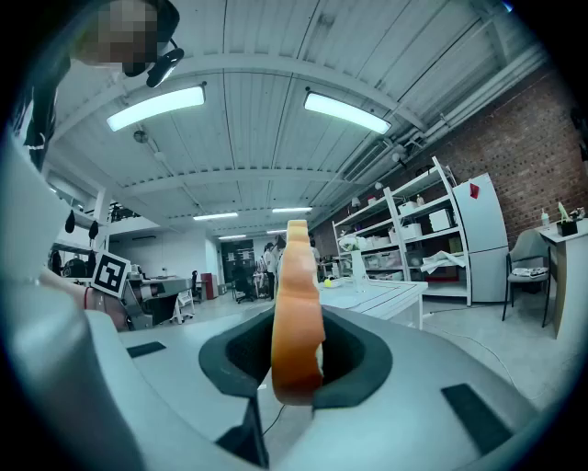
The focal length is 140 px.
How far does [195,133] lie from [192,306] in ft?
12.826

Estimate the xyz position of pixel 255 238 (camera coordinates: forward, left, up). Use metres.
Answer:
(5.924, 1.763, -0.083)

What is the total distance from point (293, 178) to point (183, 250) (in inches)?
204.84

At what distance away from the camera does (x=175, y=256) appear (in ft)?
14.925

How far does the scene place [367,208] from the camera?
2.801m

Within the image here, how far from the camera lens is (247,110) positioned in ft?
4.652

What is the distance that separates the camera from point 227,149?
6.584 feet

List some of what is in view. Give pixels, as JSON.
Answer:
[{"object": "bread", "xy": [296, 308]}]

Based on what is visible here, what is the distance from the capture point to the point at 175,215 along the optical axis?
12.382ft

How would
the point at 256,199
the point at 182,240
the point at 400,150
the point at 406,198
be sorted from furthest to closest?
the point at 182,240 → the point at 256,199 → the point at 406,198 → the point at 400,150

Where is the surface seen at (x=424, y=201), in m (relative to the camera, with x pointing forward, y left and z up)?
(1.702, -2.019, 0.552)

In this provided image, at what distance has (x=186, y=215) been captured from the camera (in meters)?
4.000

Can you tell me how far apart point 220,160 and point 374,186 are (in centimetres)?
361.8

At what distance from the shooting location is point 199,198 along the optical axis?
3244 millimetres

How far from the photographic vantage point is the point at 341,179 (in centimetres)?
320.7

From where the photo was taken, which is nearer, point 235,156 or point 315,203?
point 235,156

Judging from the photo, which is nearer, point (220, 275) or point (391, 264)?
point (391, 264)

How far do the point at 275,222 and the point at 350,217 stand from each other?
3.665 m
